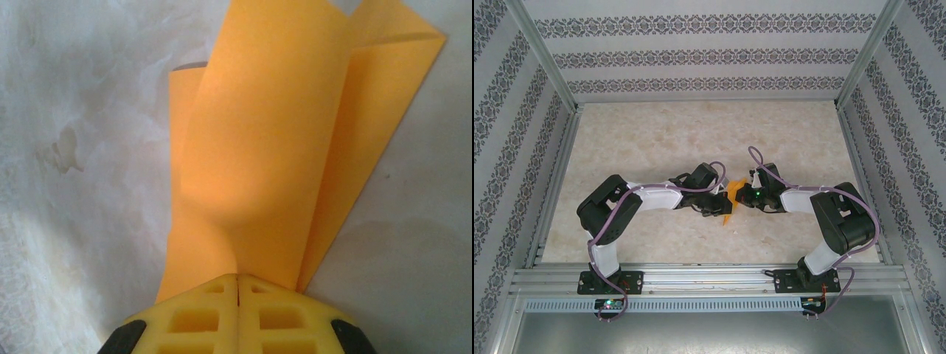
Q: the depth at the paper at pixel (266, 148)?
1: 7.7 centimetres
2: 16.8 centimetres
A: 1: 7.7 centimetres
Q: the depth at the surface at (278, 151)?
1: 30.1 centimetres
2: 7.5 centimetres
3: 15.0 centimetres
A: 2: 7.5 centimetres
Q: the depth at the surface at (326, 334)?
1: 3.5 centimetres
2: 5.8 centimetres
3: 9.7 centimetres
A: 2: 5.8 centimetres
